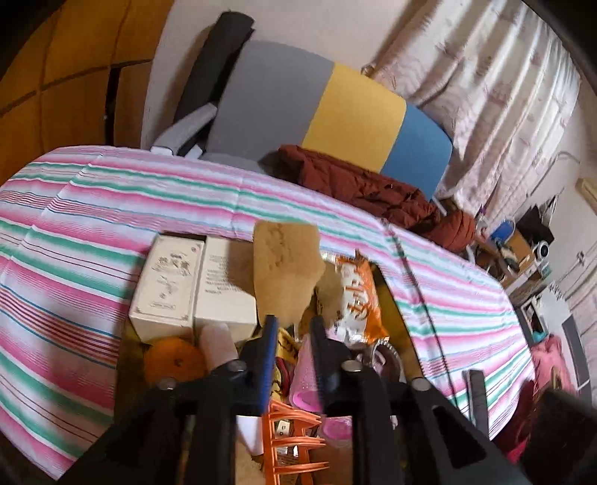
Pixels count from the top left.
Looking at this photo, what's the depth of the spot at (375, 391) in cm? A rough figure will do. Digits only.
6
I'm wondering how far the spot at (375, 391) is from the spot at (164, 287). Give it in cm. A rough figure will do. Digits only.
17
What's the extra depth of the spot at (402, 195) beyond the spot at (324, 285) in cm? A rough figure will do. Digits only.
70
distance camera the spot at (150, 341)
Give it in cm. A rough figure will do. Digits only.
16
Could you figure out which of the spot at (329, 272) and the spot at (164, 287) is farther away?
spot at (329, 272)
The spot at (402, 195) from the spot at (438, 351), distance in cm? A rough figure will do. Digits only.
81
